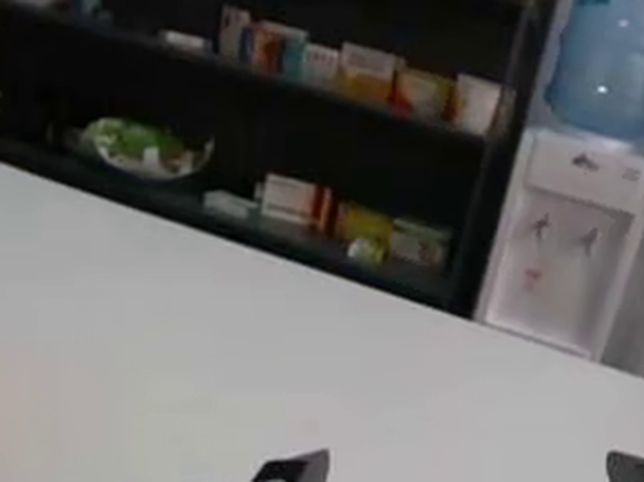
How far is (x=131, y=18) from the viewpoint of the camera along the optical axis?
221.1cm

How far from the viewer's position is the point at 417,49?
188.6 centimetres

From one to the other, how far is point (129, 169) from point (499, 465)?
1727 millimetres

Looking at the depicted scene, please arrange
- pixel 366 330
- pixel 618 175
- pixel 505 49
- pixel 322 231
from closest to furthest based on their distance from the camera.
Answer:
pixel 366 330 < pixel 618 175 < pixel 505 49 < pixel 322 231

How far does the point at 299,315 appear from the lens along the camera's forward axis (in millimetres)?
608

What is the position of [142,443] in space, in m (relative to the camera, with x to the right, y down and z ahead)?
(-0.097, 0.111, 0.413)

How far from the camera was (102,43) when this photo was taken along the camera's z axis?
7.373ft

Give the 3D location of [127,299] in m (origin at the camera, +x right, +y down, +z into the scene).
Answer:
(-0.145, 0.046, 0.582)

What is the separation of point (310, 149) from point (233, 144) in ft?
0.776

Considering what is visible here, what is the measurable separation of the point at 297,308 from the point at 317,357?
85 millimetres

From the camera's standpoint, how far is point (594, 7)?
1.433 m

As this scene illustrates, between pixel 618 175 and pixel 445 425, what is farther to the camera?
pixel 618 175

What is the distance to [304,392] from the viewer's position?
1.610ft

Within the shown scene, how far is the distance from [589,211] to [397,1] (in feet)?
2.515

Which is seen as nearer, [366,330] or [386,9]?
[366,330]

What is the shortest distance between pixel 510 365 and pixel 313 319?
16.7cm

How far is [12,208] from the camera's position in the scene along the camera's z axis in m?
0.731

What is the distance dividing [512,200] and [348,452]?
1168 millimetres

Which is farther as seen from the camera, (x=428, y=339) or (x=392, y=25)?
(x=392, y=25)

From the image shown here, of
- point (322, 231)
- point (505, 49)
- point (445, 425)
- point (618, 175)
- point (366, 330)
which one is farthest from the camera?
point (322, 231)

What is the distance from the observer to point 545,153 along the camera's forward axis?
145.9 centimetres

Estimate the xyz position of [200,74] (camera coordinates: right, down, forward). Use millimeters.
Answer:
(-324, -456, 2139)

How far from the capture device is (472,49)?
182.6cm
